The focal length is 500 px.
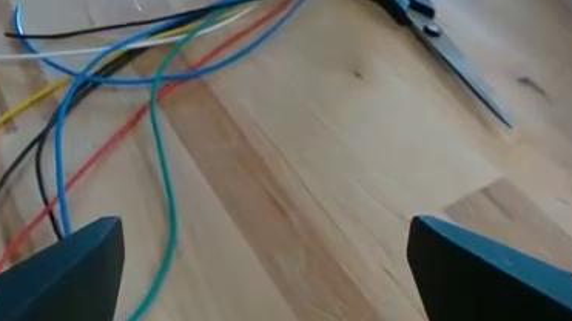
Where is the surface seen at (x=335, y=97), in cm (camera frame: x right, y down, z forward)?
(2.5, -3.3, 27.1)

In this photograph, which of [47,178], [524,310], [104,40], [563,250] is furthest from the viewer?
[104,40]

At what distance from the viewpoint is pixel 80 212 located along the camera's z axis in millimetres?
200

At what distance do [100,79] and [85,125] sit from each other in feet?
0.104

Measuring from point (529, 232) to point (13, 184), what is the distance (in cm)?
22.7

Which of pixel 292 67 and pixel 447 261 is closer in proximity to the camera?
pixel 447 261

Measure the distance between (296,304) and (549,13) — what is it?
288mm

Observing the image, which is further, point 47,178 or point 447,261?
point 47,178

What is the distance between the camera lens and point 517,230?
234 millimetres

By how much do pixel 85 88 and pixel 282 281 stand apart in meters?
0.140

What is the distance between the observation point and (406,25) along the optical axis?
1.065 feet

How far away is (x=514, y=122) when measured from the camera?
28.1 centimetres

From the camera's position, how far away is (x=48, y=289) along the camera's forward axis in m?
0.067

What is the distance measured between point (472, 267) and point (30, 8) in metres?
0.285

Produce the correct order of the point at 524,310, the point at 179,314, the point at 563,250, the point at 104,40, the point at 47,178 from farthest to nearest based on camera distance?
the point at 104,40, the point at 563,250, the point at 47,178, the point at 179,314, the point at 524,310

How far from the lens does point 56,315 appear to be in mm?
69

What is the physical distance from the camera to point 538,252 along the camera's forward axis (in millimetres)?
228

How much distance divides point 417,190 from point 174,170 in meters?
0.111

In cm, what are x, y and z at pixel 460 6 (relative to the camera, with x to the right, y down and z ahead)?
(11.5, -10.3, 34.9)

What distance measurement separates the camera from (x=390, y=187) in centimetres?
23.7

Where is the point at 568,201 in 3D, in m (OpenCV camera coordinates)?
(0.131, 0.019, 0.250)

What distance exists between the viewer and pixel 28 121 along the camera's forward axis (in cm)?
22.6

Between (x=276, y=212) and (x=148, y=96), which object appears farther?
(x=148, y=96)
